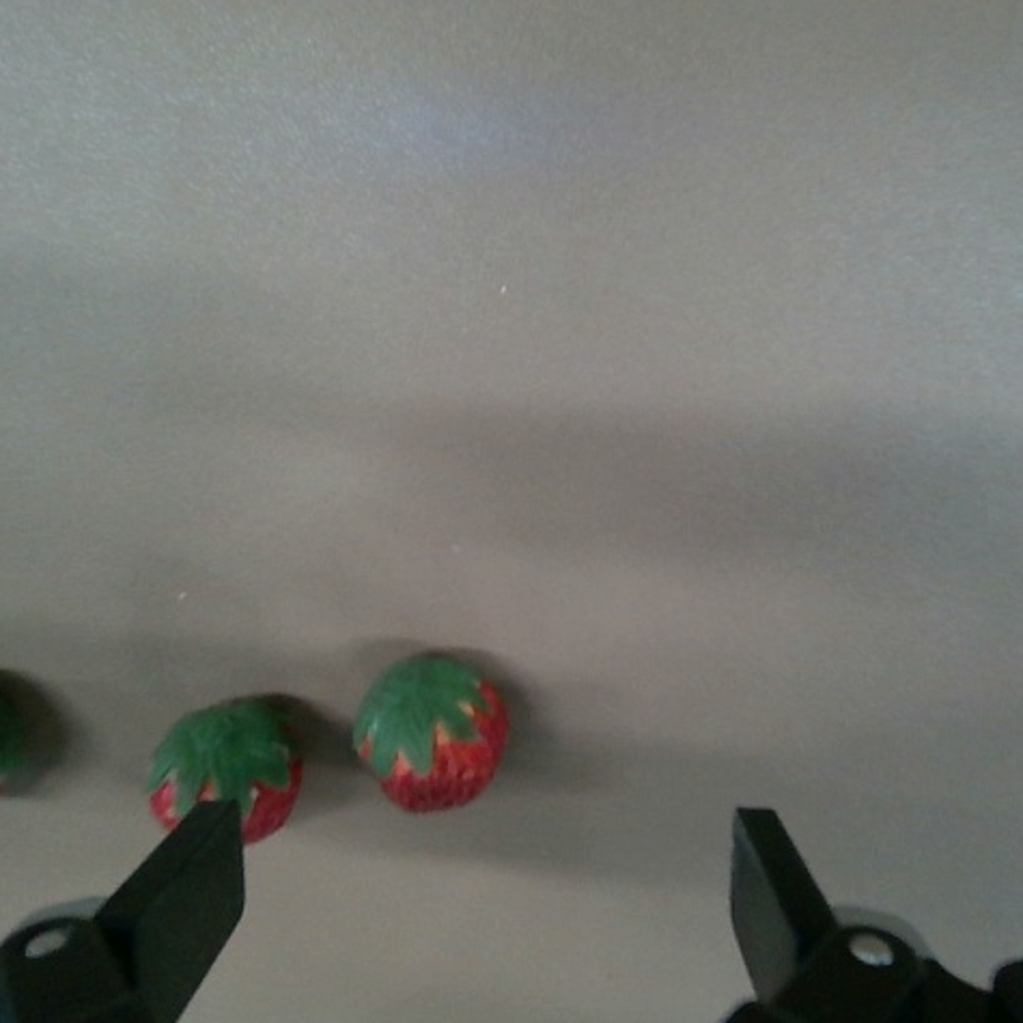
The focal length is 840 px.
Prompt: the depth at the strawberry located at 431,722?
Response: 0.170m

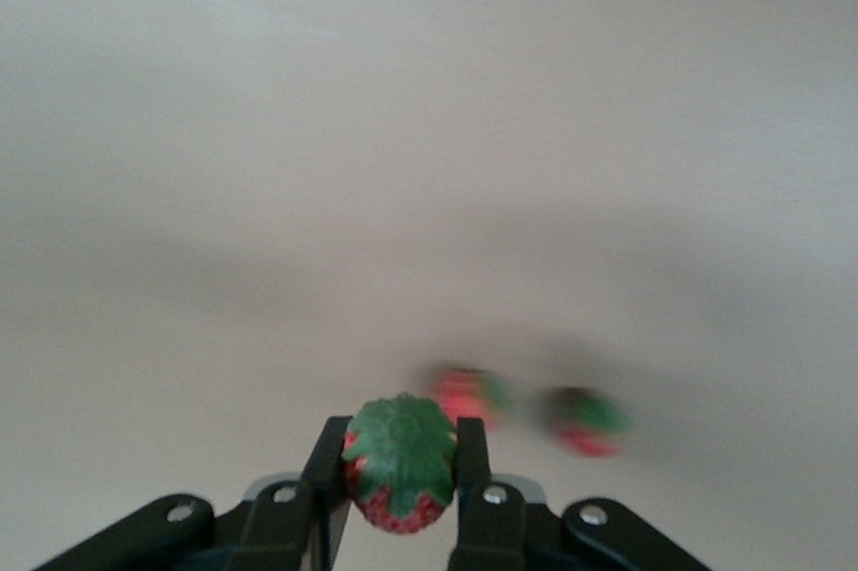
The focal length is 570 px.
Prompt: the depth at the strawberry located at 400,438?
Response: 0.134m

